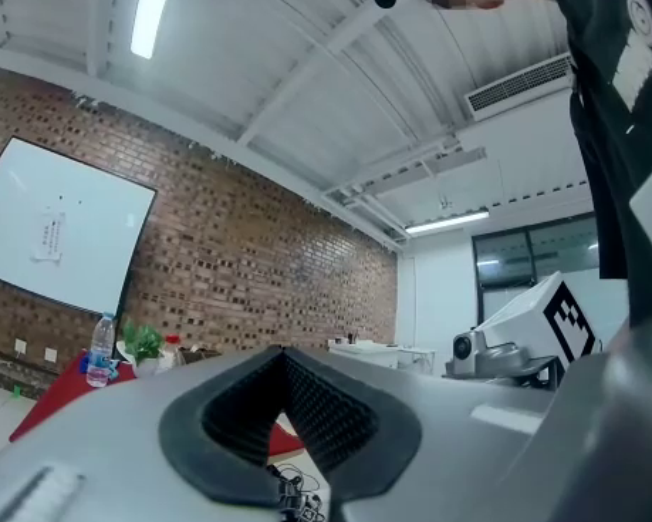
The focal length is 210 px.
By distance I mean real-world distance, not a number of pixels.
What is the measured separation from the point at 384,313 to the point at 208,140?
3659 millimetres

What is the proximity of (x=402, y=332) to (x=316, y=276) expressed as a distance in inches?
89.25

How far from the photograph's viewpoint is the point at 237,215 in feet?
6.365

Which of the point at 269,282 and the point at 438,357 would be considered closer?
the point at 269,282

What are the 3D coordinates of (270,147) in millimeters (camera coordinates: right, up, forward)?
(-642, 1404, 2356)

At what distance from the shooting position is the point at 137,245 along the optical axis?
3.432ft

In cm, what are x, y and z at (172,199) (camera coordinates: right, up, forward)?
(-128.9, 51.8, 147.7)

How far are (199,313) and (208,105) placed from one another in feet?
6.934

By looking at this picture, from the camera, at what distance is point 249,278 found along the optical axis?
196.9 cm

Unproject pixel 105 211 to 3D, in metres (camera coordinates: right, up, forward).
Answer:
(-1.370, 0.301, 0.892)

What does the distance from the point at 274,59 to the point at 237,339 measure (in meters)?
2.499

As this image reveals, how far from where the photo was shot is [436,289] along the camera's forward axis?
378.0cm

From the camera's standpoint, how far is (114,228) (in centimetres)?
93.6

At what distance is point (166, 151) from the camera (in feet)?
4.732

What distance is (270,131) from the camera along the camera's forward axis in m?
2.105

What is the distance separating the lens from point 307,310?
2480mm

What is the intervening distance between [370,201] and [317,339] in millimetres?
2061

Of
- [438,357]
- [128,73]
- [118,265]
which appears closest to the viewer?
[118,265]

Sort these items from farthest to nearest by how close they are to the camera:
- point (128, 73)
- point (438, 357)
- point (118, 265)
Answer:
point (438, 357)
point (128, 73)
point (118, 265)

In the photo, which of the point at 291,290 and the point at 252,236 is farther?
the point at 291,290

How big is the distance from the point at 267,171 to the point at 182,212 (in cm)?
110.6

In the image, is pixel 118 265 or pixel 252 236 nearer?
pixel 118 265

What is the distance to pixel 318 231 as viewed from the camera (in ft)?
9.097
